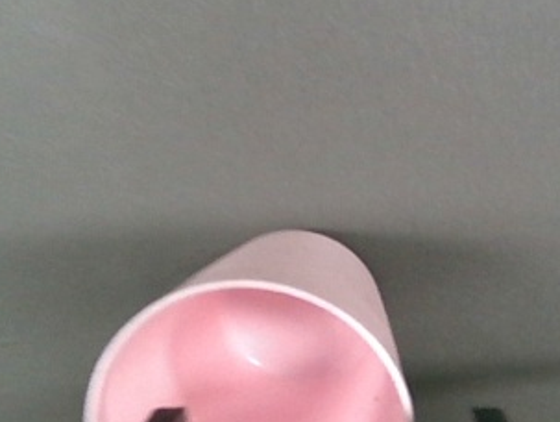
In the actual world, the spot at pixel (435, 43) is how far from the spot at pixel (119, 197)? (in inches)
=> They're about 5in apart.
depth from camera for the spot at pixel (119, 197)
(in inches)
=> Maybe 10in.
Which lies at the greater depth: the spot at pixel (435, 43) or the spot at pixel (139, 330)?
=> The spot at pixel (435, 43) is the more distant one.
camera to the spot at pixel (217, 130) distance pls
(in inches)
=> 9in from the camera.
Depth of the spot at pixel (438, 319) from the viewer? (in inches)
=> Roughly 10in from the viewpoint.
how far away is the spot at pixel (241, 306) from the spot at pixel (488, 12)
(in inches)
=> I get 5in.
